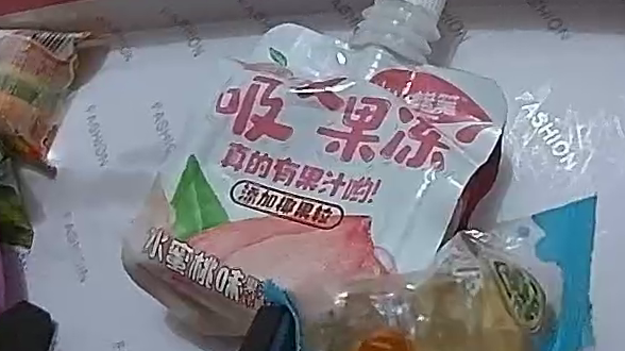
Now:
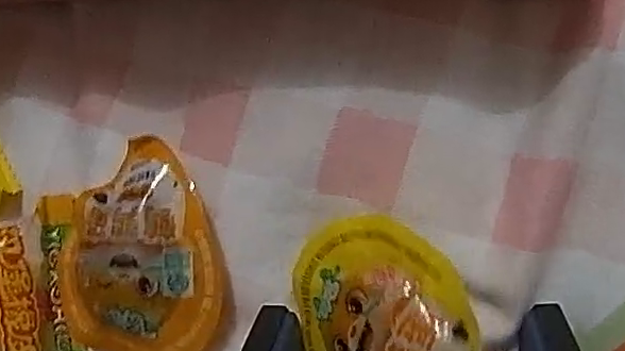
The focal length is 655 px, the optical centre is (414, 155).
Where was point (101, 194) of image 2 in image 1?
out of view
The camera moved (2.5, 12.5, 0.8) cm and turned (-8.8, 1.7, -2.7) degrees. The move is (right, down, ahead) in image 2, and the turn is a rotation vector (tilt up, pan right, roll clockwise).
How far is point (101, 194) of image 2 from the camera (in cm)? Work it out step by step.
Match in image 1: out of view, so can't triangulate
Depth by eye ~ 12.5 cm
